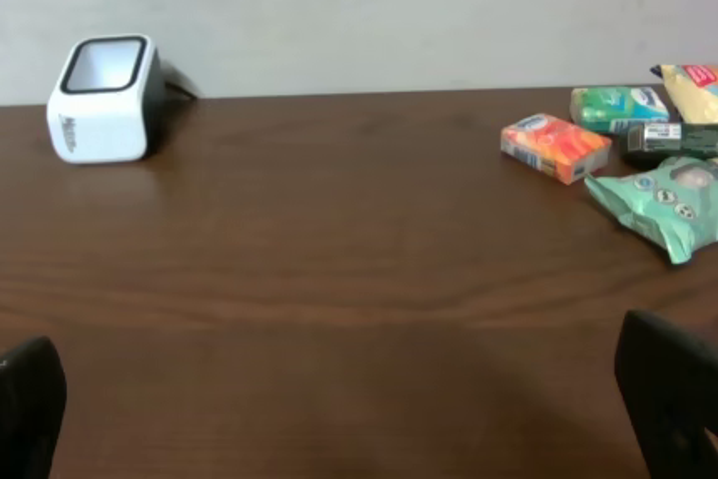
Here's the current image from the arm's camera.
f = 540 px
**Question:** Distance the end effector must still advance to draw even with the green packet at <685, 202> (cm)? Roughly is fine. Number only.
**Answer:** 24

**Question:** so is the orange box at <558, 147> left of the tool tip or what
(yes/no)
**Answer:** No.

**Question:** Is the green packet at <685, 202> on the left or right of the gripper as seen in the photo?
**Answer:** right

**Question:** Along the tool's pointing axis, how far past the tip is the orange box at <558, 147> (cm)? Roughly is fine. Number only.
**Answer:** 33

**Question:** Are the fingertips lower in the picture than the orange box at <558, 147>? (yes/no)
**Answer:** Yes.

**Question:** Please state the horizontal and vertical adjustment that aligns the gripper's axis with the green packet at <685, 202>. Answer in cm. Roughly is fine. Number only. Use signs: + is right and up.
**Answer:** 23, -9

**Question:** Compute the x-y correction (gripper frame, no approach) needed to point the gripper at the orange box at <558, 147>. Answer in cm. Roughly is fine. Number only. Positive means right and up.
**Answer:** 18, -9

